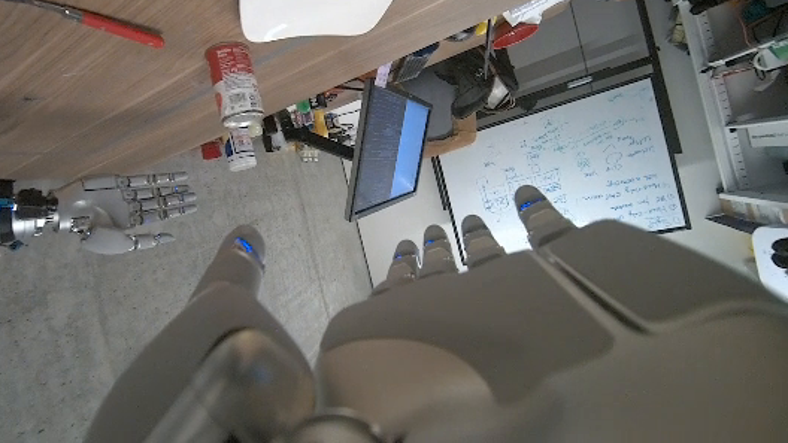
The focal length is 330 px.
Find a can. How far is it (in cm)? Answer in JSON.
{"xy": [229, 60], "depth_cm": 48.7}
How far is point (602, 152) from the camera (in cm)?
190.2
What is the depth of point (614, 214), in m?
1.914
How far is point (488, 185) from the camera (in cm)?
214.7
